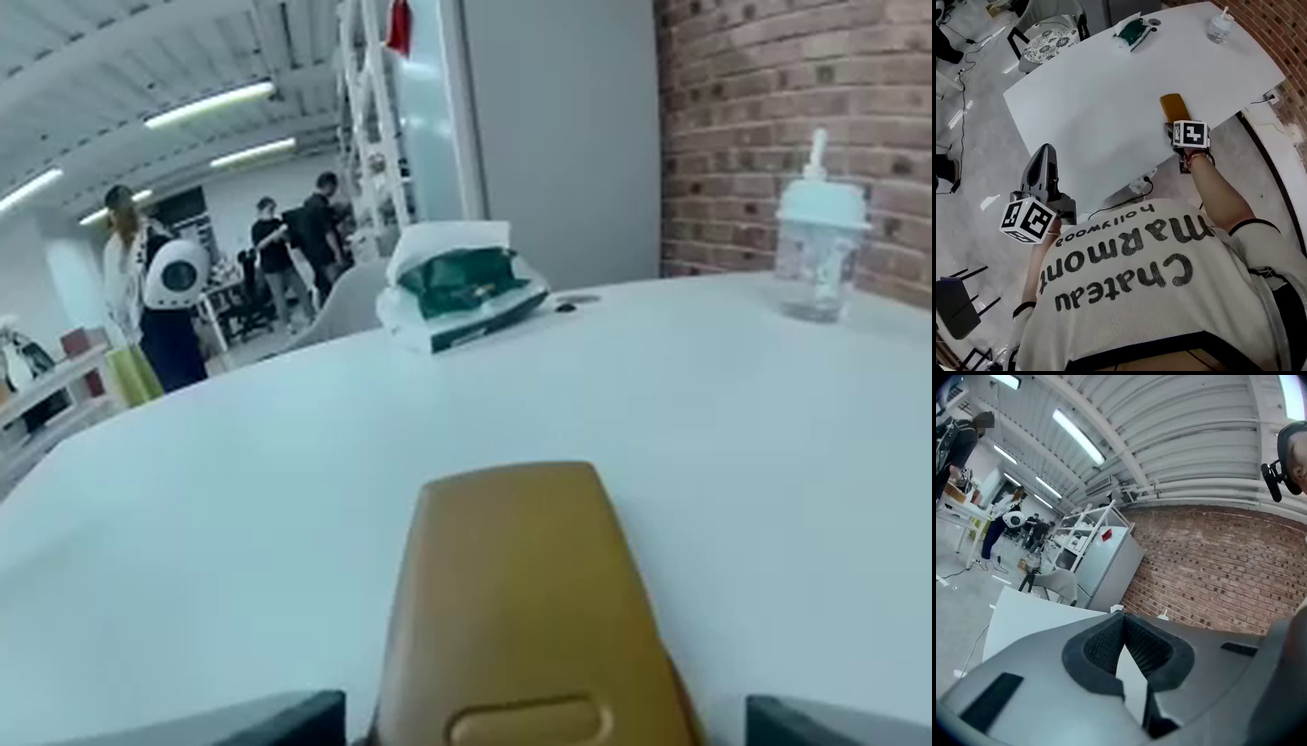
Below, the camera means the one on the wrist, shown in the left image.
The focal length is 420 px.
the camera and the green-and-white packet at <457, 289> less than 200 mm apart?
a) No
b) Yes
a)

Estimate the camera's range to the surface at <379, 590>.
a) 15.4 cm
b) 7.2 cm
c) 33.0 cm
a)

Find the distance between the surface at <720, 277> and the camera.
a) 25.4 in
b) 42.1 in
a)

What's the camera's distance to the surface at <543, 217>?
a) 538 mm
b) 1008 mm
b)

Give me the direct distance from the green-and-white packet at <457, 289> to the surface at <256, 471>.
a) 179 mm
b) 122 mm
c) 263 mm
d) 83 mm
c)

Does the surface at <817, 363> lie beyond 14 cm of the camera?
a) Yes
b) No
a)

